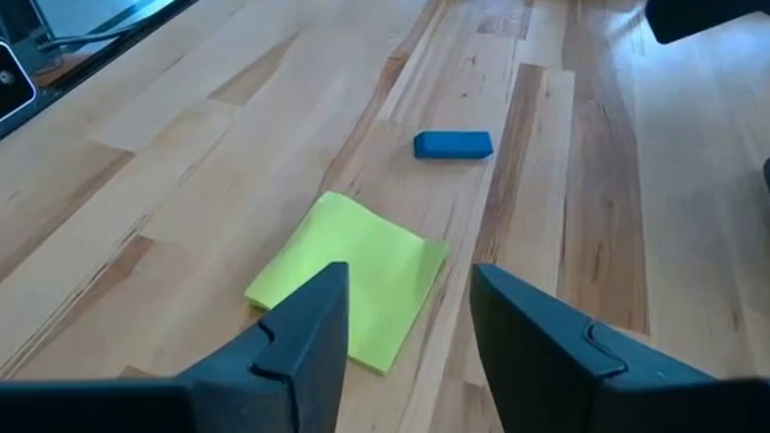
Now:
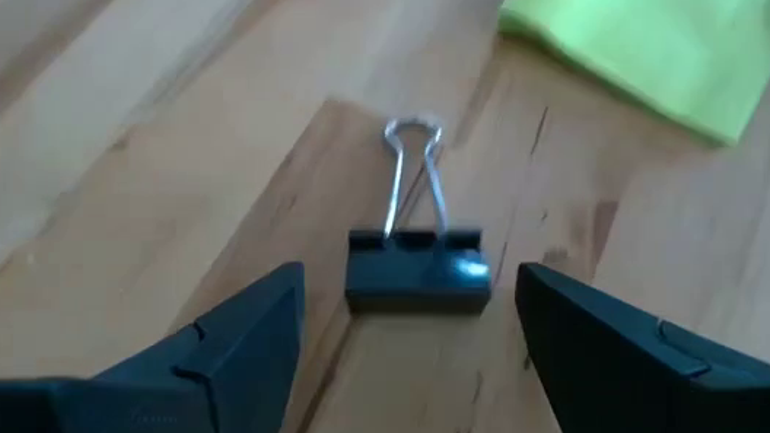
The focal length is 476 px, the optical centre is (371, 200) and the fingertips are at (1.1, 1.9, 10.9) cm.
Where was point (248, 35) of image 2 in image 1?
[75, 323]
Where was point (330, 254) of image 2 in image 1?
out of view
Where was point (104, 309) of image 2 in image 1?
out of view
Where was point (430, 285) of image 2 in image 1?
out of view
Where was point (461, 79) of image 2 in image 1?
[219, 344]
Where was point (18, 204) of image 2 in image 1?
out of view
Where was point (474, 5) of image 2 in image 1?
[229, 293]
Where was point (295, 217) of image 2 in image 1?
out of view
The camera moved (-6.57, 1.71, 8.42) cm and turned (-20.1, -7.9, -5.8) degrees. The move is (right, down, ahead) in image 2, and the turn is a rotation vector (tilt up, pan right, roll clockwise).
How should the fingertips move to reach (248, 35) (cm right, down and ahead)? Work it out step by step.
Same point in image 1: (75, 323)
Lens distortion: small
Corrected for the turn = (75, 323) rotated by (20.1, 7.9, 5.8) degrees = (162, 126)
Disparity in y = 126 - 35 = 91 px
Pixels from centre = 126 - 200 = -74 px
Depth = (focal length * move down - pixels from centre * move ahead) / disparity = (476 * 1.71 - (-74) * 8.42) / 91 = (813.96 - (-623.08)) / 91 = 1437.04 / 91 = 15.8 cm
Right of the camera = (x - centre x) * depth / focal length = (248 - 371) * 15.8 / 476 = -4.1 cm
Down from the camera = (y - centre y) * depth / focal length = (35 - 200) * 15.8 / 476 = -5.5 cm
Offset = (right, down, depth) - fingertips = (-4.1, -5.5, 15.8) - (1.1, 1.9, 10.9) = (-5.2, -7.4, 4.9) cm
Would the fingertips close on that exact spot? no
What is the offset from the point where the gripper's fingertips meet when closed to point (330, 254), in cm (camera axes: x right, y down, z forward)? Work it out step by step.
Same point in image 1: out of view, so can't triangulate
Estimated depth ~ 12.0 cm
Right of the camera = (x - centre x) * depth / focal length = (330 - 371) * 12.0 / 476 = -1.0 cm
Down from the camera = (y - centre y) * depth / focal length = (254 - 200) * 12.0 / 476 = 1.4 cm
Offset = (right, down, depth) - fingertips = (-1.0, 1.4, 12.0) - (1.1, 1.9, 10.9) = (-2.1, -0.5, 1.1) cm
Would the fingertips close on that exact spot? maybe
